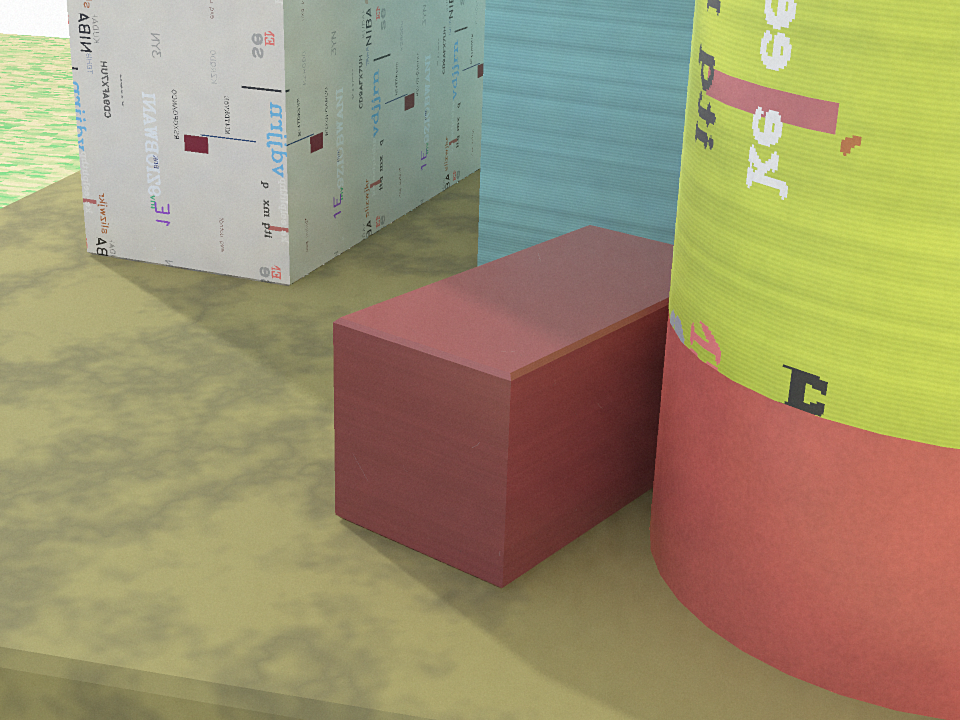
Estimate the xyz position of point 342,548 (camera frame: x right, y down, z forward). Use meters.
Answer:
(-0.022, 0.031, 0.221)

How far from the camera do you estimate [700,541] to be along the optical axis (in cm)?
20.1

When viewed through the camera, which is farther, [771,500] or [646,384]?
[646,384]

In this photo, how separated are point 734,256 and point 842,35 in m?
0.034

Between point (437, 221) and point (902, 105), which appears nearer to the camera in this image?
point (902, 105)

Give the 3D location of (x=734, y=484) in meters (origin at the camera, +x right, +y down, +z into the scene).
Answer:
(0.036, 0.018, 0.192)

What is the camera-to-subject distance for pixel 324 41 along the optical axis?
334 mm

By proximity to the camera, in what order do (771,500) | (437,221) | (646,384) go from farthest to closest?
(437,221) → (646,384) → (771,500)

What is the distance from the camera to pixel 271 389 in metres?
0.280

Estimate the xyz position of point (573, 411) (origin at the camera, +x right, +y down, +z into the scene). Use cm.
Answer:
(1.5, 0.8, 21.3)

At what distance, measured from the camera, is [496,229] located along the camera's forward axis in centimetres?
32.9

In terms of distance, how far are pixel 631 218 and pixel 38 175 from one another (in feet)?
10.752

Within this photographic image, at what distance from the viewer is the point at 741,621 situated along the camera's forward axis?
0.196 meters

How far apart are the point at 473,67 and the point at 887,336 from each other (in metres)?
0.283

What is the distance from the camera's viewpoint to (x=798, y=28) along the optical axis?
16.6cm

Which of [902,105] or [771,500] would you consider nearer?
[902,105]

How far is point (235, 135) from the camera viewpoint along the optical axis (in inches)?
12.94

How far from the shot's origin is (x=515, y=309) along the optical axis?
0.222m

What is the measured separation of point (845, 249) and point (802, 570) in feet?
0.151

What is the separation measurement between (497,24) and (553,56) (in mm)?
16

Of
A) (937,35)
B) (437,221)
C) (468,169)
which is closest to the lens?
(937,35)

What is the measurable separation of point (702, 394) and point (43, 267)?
8.30 inches

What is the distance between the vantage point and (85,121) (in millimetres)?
343
